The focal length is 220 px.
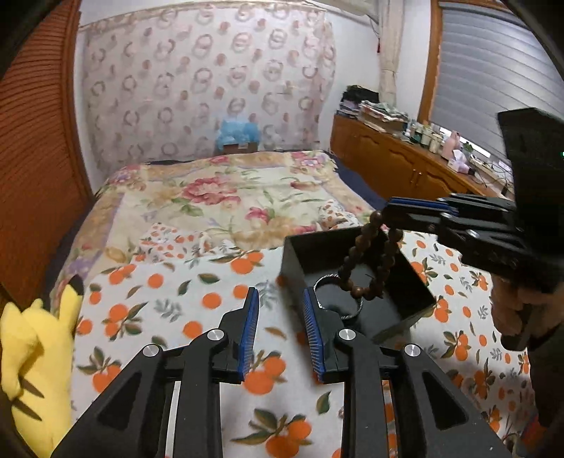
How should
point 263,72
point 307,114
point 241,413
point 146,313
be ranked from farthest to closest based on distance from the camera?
point 307,114 → point 263,72 → point 146,313 → point 241,413

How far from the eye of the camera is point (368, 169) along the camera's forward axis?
170.4 centimetres

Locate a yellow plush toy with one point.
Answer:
(32, 366)

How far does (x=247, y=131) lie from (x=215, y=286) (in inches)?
71.90

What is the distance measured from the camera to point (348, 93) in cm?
172.9

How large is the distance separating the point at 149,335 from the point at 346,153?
7.082 ft

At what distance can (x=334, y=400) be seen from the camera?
154mm

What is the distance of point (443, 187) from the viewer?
41.70 inches

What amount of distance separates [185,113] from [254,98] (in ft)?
2.024

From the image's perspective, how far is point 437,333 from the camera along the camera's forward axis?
20.4cm

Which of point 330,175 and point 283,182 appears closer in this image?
point 283,182

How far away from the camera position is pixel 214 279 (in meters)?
0.243

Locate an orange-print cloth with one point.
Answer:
(169,292)

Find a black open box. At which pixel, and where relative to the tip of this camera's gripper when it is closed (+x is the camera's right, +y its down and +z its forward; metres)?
(402, 303), offset (0.144, 0.041, 0.092)

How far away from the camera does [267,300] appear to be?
232 millimetres

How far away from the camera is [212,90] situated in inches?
57.24

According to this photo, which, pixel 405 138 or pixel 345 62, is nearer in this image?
pixel 405 138

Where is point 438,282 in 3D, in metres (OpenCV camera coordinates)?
(0.243, 0.066, 0.269)

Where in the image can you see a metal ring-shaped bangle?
(326, 282)

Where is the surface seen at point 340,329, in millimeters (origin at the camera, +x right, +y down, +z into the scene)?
(24, 37, 82)

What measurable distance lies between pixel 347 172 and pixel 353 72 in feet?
4.505

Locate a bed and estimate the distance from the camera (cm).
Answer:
(219, 197), 90.9 cm
